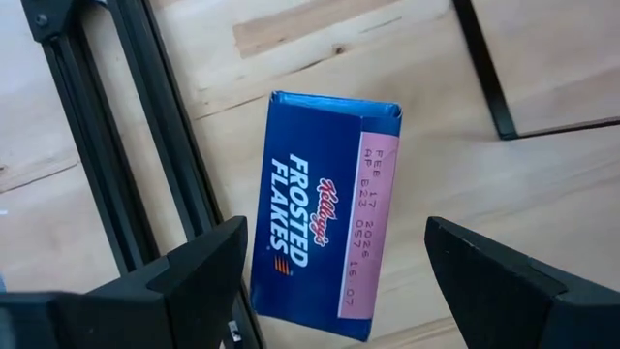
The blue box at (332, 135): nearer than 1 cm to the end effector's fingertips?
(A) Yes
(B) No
B
